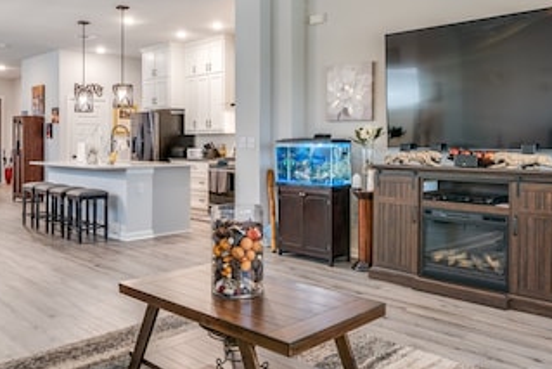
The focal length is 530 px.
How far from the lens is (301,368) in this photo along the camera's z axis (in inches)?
103

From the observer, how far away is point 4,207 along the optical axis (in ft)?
30.9

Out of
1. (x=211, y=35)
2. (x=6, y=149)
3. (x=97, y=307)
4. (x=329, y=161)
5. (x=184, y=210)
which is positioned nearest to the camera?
(x=97, y=307)

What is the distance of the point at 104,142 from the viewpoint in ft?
35.1

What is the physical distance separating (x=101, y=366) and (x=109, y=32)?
21.6 ft

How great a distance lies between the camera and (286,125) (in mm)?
5775

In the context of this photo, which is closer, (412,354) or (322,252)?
(412,354)

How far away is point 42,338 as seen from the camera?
3314mm

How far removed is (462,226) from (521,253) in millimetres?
486

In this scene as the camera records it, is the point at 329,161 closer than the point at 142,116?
Yes

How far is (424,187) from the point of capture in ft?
13.8

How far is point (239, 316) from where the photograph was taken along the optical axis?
215cm

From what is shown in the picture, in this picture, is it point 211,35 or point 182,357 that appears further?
point 211,35

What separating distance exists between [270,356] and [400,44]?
3.08 meters

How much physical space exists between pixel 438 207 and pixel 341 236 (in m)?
1.36

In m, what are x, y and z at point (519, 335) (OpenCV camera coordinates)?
(1.51, 0.92, 3.27)

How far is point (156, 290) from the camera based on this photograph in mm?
2523

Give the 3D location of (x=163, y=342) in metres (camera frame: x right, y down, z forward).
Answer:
(-0.59, 0.83, 2.90)

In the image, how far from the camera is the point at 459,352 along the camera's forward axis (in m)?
3.02

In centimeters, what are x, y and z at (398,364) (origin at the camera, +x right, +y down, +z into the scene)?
(65, 94, 285)

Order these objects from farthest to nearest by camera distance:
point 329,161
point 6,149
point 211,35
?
1. point 6,149
2. point 211,35
3. point 329,161

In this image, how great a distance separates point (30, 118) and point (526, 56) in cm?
950

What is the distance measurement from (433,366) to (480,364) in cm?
26
